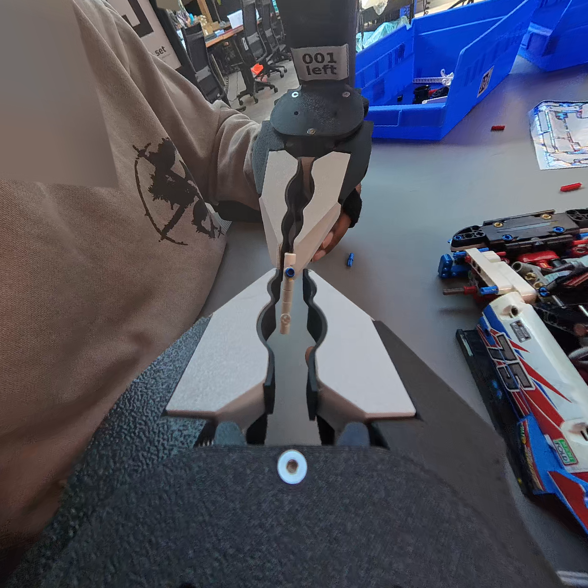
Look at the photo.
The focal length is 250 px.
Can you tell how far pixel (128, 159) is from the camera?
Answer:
24.9 cm
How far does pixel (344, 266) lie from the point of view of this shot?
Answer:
27.0 cm
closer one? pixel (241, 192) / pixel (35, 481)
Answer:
pixel (35, 481)
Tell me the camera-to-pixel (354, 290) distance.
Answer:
24.6 cm
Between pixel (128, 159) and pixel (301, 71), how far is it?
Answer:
18.7 cm
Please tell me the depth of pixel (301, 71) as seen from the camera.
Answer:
18.7 cm
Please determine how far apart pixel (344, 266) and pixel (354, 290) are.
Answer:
3.5 cm
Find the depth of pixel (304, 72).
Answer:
18.7 cm
